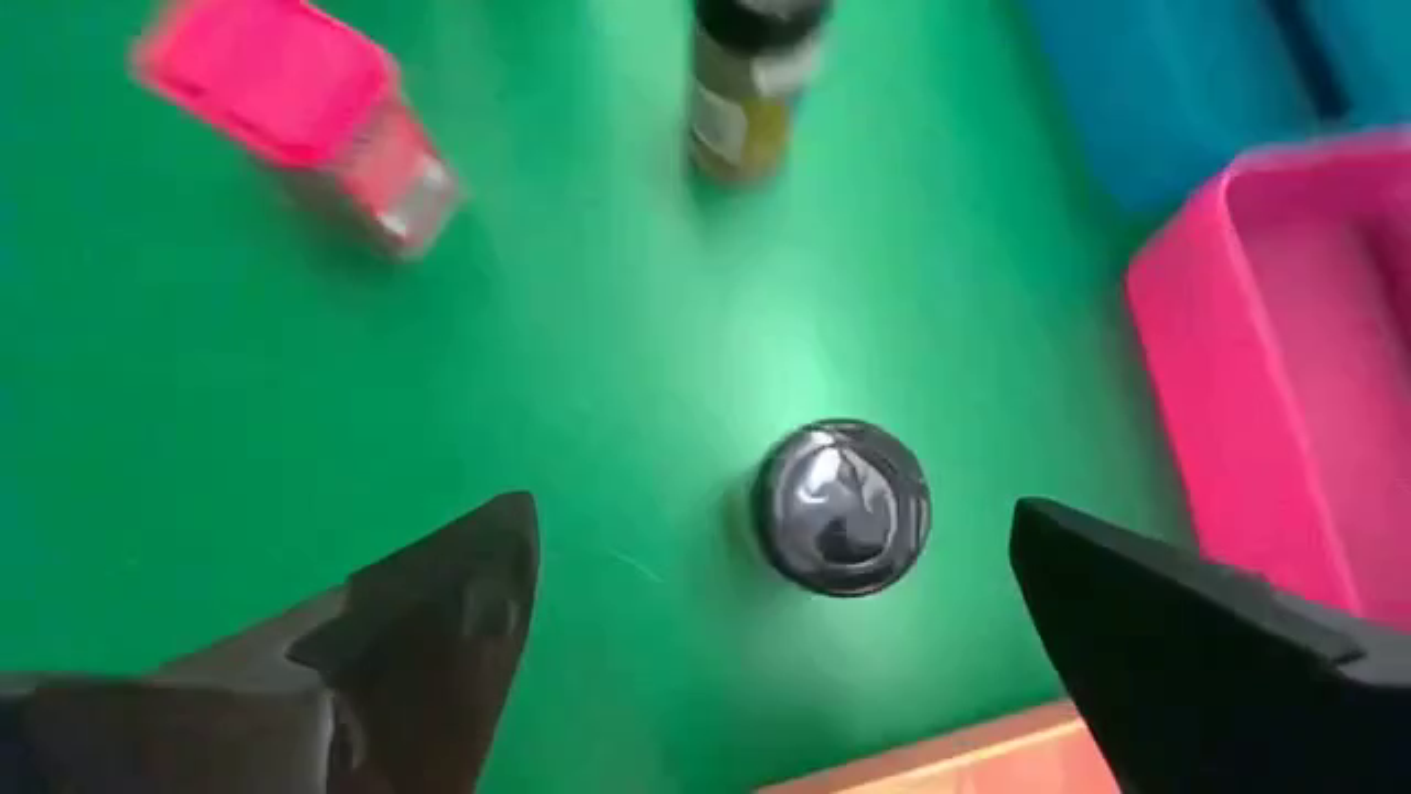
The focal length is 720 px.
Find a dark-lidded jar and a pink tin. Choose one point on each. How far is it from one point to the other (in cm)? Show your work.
Dark-lidded jar: at (841, 508), depth ≈ 17.2 cm
Pink tin: at (298, 100), depth ≈ 21.3 cm
Offset across the image ≈ 19.3 cm
Depth offset = 21.3 - 17.2 = 4.1 cm
Total distance = sqrt(offset across the image^2 + depth offset^2) = sqrt(19.3^2 + 4.1^2) = 19.7 cm
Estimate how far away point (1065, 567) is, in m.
0.093
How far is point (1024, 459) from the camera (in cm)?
29.0
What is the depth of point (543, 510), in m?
0.276
